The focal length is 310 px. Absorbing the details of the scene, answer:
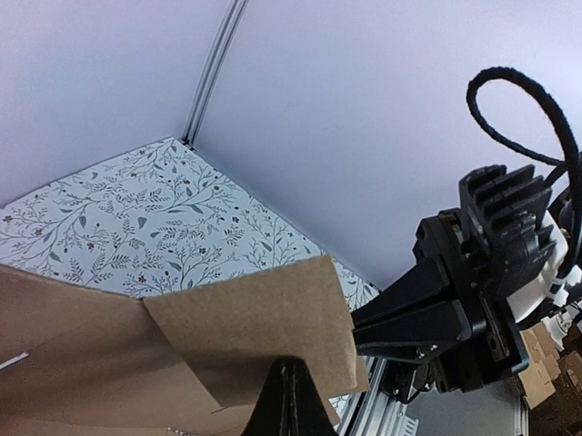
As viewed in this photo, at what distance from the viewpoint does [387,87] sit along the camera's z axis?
58.6cm

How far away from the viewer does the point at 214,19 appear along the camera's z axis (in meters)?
0.618

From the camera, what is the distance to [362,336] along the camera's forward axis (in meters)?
0.143

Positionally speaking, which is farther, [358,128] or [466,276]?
[358,128]

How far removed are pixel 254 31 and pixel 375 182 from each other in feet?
1.521

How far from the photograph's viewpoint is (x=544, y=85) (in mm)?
434

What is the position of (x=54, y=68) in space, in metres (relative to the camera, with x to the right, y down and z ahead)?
(-0.383, -0.237, 0.369)

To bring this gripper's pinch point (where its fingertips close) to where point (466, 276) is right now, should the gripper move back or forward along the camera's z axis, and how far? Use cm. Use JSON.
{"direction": "forward", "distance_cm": 4.4}

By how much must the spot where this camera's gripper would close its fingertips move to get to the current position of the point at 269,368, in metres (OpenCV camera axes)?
(-0.006, -0.001, 0.001)

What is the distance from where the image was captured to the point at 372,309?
14.7 cm

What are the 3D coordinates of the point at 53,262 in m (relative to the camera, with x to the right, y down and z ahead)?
(-0.390, 0.081, 0.408)

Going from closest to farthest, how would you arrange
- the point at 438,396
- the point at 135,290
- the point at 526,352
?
1. the point at 526,352
2. the point at 135,290
3. the point at 438,396

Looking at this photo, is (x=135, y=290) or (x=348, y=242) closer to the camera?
(x=135, y=290)

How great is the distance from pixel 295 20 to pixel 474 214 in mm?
674

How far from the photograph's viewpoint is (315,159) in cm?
72.8

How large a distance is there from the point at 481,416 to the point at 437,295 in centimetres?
72.6

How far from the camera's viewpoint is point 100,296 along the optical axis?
70mm

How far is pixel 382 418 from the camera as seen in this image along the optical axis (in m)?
0.463

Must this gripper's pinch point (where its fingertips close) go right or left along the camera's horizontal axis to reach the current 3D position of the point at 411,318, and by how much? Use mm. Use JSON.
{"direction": "right", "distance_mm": 59}

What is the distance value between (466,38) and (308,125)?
1.319 feet

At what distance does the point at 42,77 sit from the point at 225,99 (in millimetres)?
479

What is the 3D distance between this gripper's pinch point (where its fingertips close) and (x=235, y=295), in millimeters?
35

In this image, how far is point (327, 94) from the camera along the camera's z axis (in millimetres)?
651

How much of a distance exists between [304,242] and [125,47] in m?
0.578

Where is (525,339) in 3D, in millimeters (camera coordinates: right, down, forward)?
(830, 442, 803)

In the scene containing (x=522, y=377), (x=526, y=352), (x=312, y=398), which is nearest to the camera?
(x=312, y=398)

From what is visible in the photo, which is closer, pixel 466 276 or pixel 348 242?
pixel 466 276
